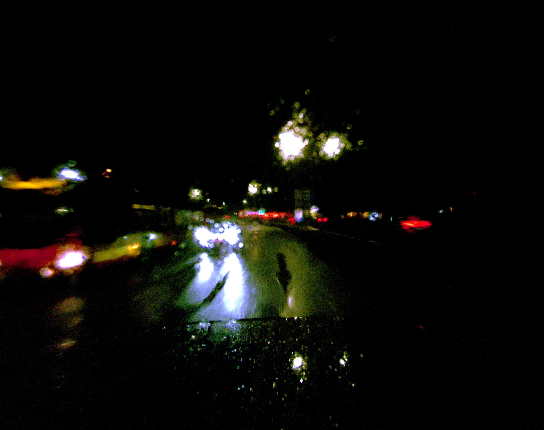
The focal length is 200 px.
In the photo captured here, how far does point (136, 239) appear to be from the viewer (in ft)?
23.3

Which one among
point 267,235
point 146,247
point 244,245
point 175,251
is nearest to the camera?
point 146,247

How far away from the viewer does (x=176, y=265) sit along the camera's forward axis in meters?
7.59

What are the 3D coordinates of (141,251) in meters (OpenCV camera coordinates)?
(-4.90, 1.37, 7.35)

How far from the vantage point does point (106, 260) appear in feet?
18.9

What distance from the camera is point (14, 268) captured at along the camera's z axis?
475 centimetres

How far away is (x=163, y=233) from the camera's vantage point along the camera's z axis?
8.81 metres

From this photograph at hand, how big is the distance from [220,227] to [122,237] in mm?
6291

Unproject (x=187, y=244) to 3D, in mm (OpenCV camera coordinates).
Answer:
(-4950, 1740, 11480)

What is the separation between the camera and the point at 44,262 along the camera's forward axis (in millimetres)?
4782

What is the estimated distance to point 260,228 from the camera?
32648 millimetres

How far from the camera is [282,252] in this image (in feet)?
31.6

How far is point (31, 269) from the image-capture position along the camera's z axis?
4.77 meters

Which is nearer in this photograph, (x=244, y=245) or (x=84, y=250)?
(x=84, y=250)

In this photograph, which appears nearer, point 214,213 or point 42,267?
point 42,267

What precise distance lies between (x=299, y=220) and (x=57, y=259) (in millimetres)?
31756

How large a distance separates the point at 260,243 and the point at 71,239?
9.26 meters

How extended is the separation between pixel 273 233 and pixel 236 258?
12.5m

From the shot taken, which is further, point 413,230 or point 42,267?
point 413,230

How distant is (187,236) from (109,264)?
18.6 feet

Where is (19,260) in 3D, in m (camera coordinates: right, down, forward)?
(-6.08, 1.10, 4.75)

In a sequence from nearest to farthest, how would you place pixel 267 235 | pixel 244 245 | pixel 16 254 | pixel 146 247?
1. pixel 16 254
2. pixel 146 247
3. pixel 244 245
4. pixel 267 235

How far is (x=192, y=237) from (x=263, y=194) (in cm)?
5425
